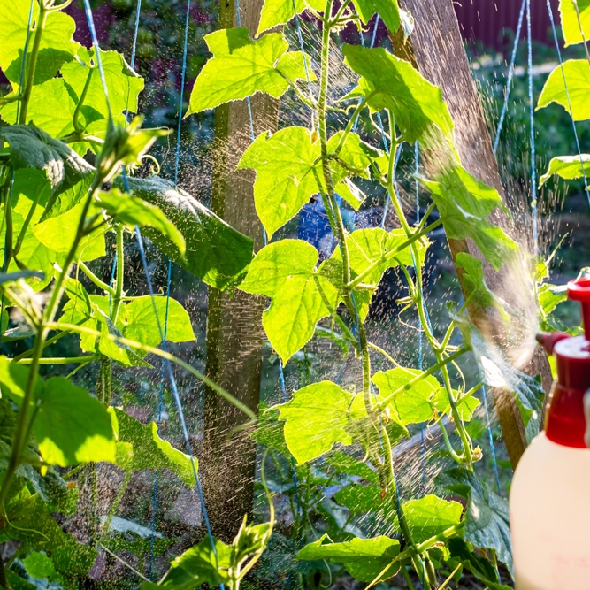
| distance the red pump handle at 589,304 to the green leaf at 198,234 | 37.0 cm. |
| distance from camera to the green leaf at 198,234 | 110.5 cm. |
| depth to the red pump handle at 589,304 | 89.9 cm. |
